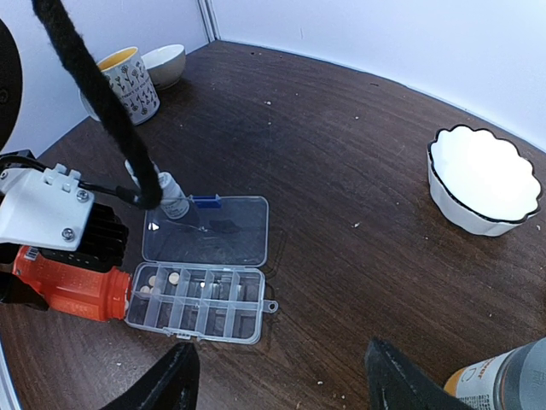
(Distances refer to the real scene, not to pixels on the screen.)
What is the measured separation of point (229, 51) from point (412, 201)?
544 mm

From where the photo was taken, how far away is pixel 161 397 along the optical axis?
0.207 feet

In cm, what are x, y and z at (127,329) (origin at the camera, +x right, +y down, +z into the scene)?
(-14.5, 12.2, 23.6)

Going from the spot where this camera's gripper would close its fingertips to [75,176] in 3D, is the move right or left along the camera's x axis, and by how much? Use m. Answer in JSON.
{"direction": "left", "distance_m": 0.118}

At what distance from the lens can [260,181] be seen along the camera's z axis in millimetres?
332

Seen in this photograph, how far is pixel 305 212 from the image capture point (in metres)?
0.30

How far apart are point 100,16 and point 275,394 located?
0.75 m

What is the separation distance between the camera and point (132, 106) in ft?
1.39

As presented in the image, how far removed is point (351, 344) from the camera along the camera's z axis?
8.23 inches

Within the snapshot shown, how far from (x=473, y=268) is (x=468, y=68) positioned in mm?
317

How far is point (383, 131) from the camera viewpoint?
364mm

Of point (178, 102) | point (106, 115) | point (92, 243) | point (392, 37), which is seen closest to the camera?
point (106, 115)

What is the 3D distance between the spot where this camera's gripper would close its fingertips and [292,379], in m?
0.14

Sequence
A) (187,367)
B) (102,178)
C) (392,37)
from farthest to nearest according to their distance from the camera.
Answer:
(392,37), (102,178), (187,367)

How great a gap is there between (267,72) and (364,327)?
1.521ft

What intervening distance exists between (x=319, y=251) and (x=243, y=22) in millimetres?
613

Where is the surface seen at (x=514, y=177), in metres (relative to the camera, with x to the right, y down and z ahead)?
(0.272, -0.029, 0.253)

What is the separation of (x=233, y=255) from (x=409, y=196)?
0.20 metres

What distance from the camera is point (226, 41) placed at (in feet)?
2.18

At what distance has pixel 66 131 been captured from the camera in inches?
20.85

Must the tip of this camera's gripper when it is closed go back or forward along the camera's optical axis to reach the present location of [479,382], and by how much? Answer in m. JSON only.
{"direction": "forward", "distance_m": 0.029}

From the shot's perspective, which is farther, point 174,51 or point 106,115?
point 174,51

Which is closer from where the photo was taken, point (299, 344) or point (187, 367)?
point (187, 367)

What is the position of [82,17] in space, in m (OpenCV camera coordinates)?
(-0.429, -0.408, 0.445)

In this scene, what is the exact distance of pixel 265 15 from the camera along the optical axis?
55.9cm

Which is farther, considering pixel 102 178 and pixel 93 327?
pixel 102 178

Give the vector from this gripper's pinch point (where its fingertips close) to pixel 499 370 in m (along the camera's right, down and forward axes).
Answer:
(0.121, 0.037, 0.015)
